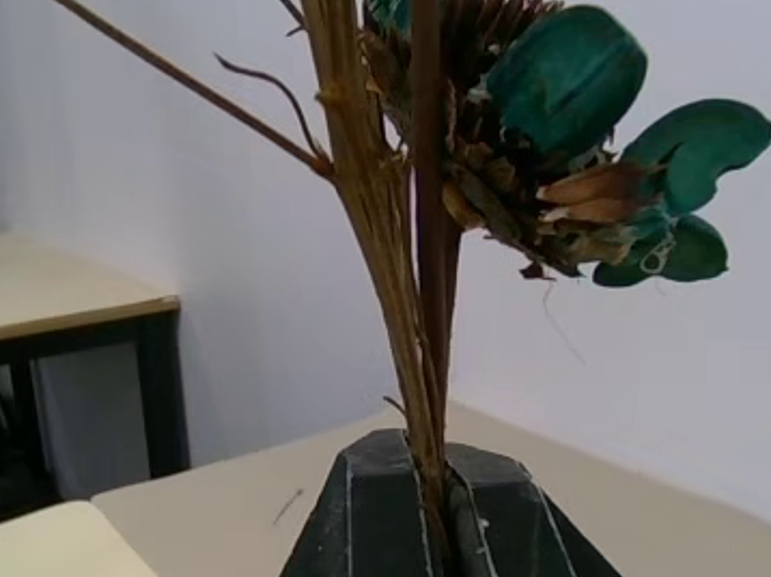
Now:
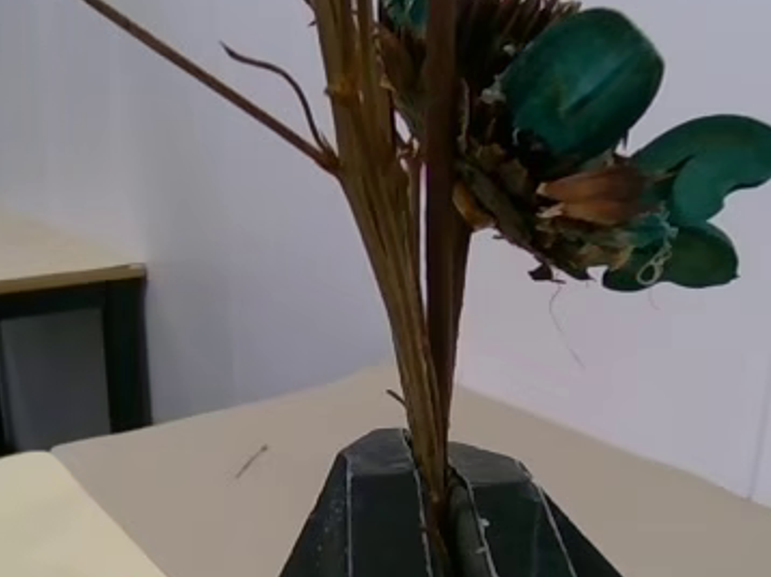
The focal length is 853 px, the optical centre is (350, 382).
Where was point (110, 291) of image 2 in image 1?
[144, 326]
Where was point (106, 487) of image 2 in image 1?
[147, 536]
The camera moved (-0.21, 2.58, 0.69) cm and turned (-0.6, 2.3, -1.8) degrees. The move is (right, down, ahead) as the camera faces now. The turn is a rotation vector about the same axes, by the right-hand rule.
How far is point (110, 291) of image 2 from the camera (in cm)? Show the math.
Match in image 1: (144, 326)
Lens distortion: small
Corrected for the turn = (144, 326) rotated by (0.6, -2.3, 1.8) degrees = (109, 309)
Shift in y = 309 - 291 = 18 px
Pixels from centre = 309 - 382 = -73 px
Depth = (focal length × move down - pixels from centre × move ahead) / shift = (853 × 2.58 - (-73) × 0.69) / 18 = (2200.74 - (-50.37)) / 18 = 2251.11 / 18 = 125.1 cm
